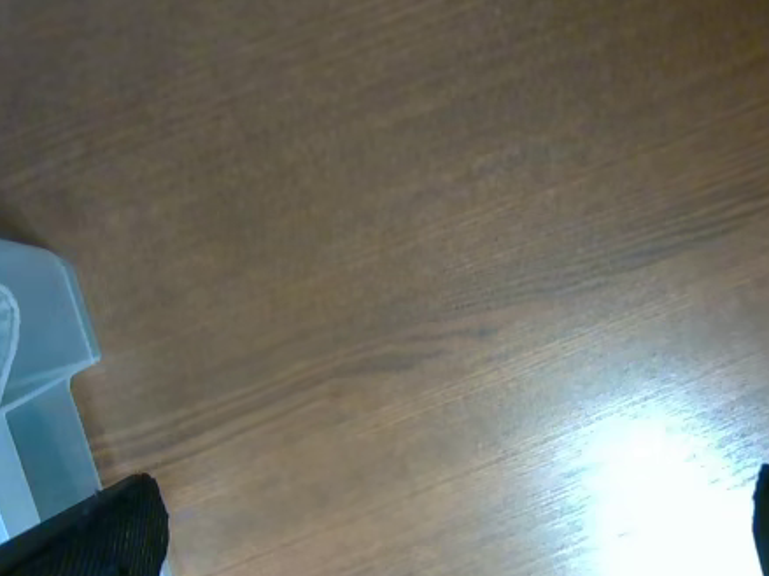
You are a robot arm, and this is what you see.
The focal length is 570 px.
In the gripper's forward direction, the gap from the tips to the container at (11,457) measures 9.2 centimeters.
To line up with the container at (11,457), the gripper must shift left.
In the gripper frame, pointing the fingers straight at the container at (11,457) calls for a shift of 15.8 centimeters left and 6.9 centimeters down.
